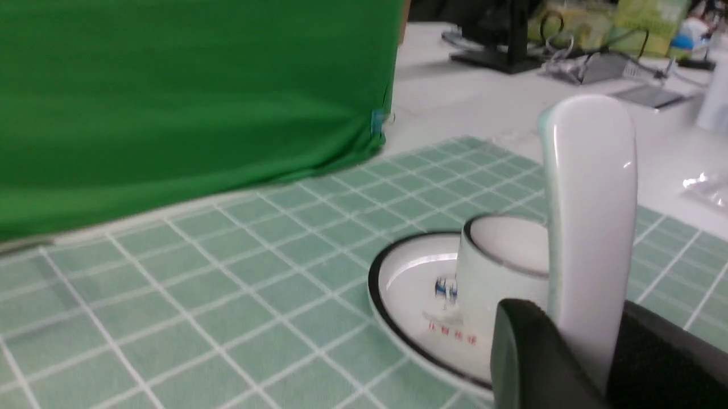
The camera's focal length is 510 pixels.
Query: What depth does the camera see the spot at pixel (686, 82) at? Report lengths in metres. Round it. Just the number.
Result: 1.49
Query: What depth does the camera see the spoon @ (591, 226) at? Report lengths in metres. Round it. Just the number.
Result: 0.10
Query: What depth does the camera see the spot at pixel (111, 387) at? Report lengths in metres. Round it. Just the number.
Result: 0.28
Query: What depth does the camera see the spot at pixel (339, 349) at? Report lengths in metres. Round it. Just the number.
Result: 0.33
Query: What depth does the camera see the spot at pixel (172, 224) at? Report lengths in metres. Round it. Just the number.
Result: 0.43
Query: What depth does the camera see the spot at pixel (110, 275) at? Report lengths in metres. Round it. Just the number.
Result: 0.36
